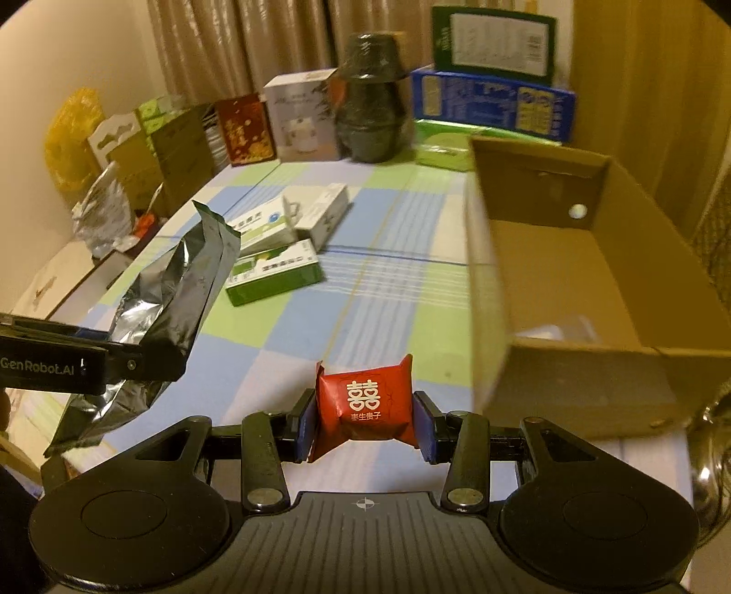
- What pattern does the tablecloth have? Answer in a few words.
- Blue, green and white checks
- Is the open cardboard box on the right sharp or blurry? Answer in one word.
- Blurry
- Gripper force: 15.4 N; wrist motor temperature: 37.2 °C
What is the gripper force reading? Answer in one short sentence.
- The gripper force reading is 15.4 N.
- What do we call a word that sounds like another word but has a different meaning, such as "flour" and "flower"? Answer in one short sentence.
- It is called a homophone.
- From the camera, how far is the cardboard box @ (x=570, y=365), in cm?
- 17.0 centimetres.
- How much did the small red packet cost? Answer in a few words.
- Can't tell from the photo.
